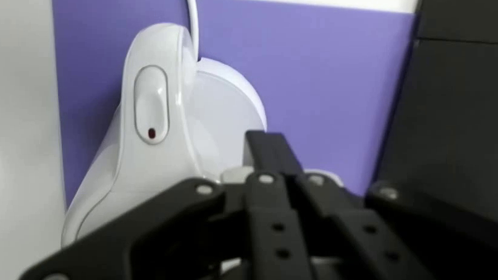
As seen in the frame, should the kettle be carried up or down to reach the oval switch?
up
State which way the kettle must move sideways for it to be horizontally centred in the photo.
right
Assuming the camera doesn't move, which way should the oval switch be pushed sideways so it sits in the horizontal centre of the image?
right
